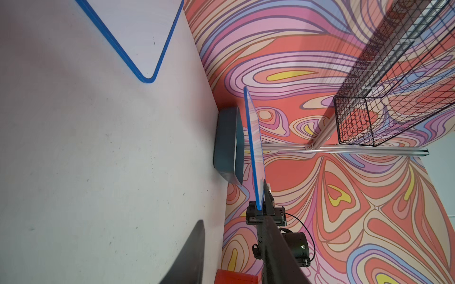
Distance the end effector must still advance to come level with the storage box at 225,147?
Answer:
about 0.386 m
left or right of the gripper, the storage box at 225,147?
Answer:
left
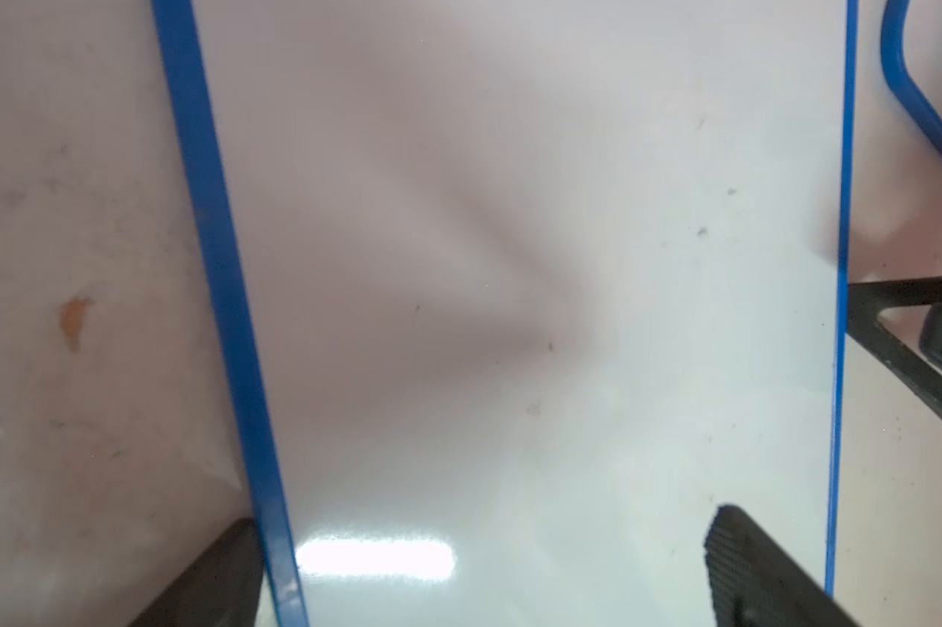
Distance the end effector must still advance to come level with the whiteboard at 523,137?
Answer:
about 0.054 m
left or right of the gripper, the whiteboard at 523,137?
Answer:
right
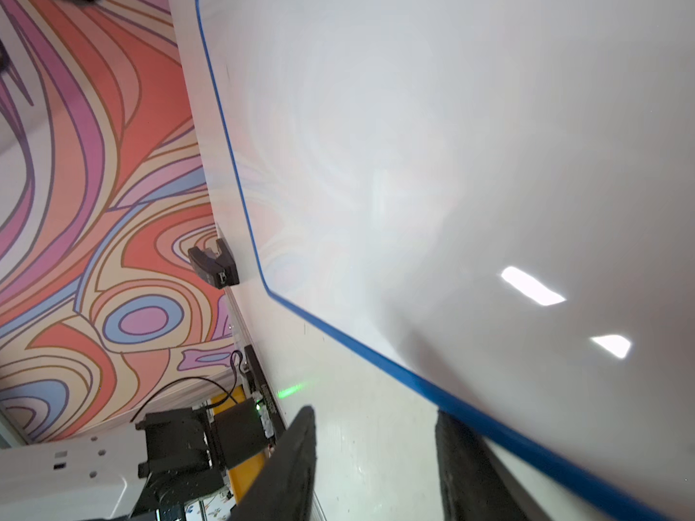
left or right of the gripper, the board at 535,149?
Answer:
right
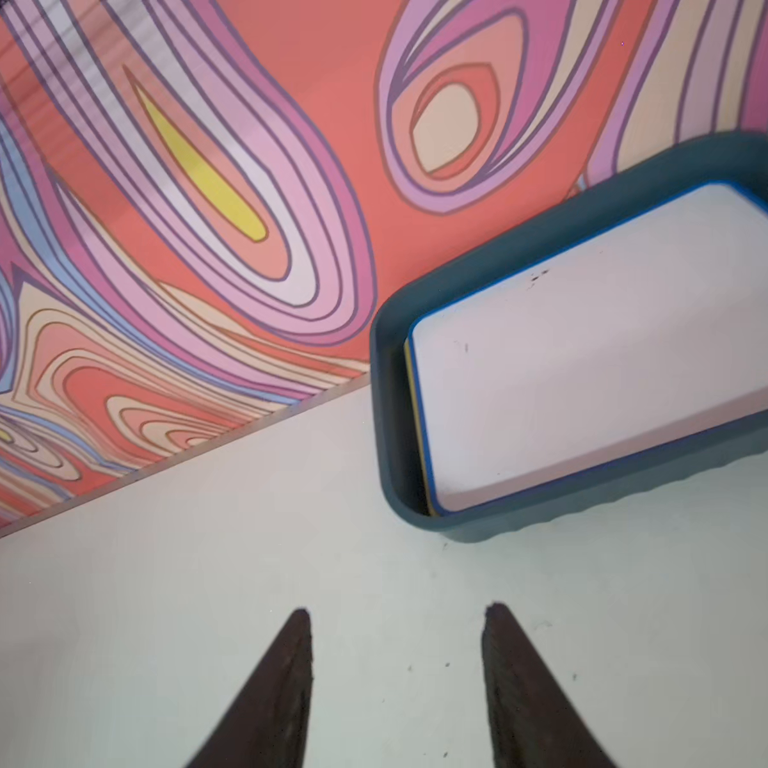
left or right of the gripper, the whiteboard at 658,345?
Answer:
right
